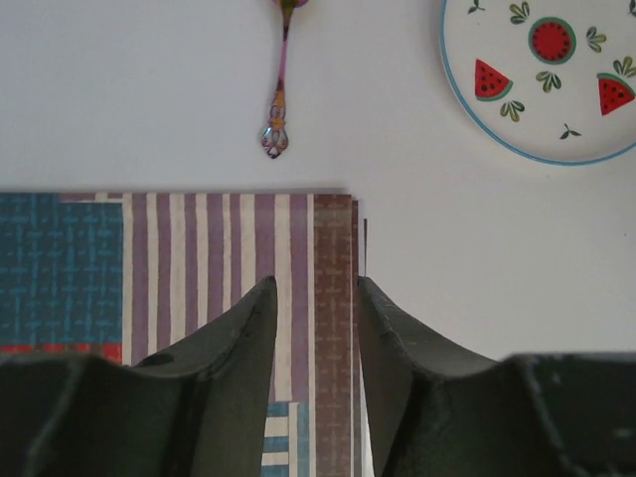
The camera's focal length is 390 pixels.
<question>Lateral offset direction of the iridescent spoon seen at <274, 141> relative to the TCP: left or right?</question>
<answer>left</answer>
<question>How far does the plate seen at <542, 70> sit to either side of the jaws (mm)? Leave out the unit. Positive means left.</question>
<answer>-186</answer>
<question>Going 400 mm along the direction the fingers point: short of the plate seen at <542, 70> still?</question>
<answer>no</answer>
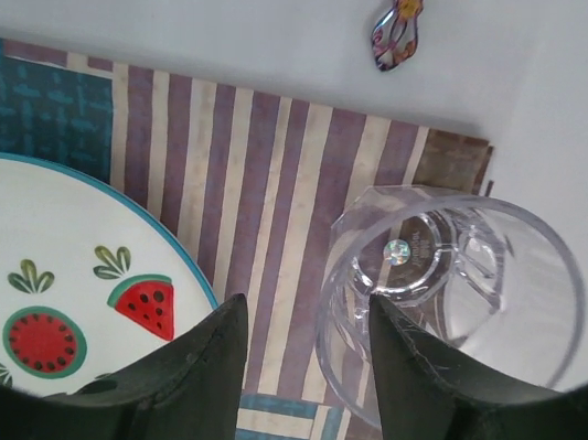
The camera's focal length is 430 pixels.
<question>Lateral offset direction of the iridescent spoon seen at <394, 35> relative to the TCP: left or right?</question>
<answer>right</answer>
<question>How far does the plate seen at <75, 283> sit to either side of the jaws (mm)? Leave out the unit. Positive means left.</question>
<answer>+115</answer>
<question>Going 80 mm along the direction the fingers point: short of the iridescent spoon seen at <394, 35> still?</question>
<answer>yes</answer>
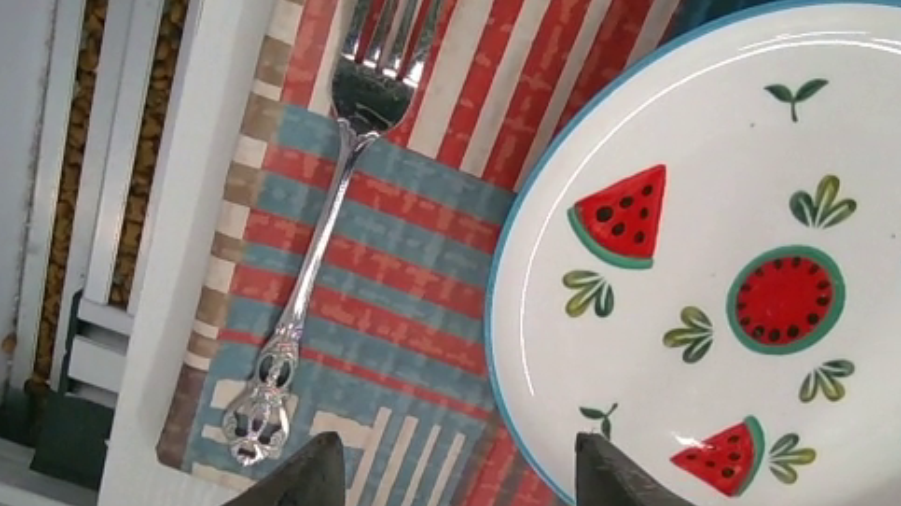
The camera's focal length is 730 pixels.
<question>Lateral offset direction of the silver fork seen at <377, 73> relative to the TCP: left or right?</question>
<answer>left</answer>
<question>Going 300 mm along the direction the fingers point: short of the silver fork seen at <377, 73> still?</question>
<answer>no</answer>
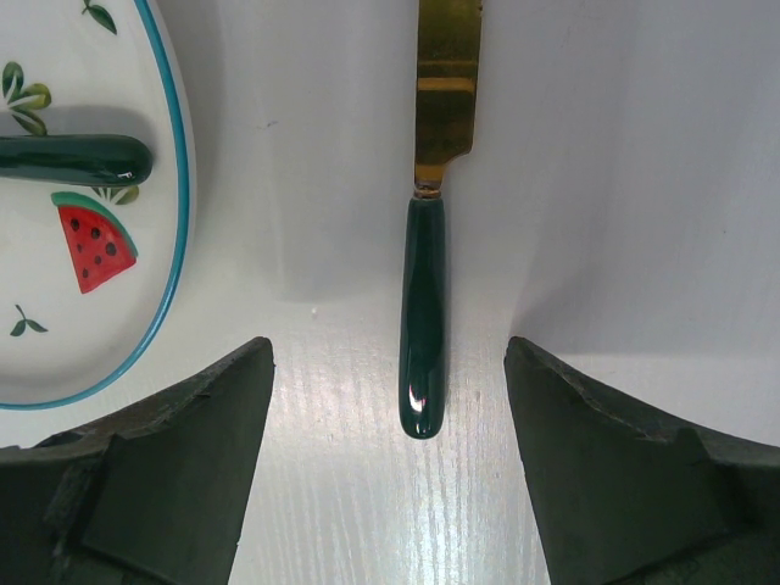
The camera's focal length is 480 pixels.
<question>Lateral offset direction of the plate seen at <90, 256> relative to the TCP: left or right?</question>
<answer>left</answer>
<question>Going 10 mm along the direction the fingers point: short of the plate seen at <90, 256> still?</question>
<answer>yes</answer>
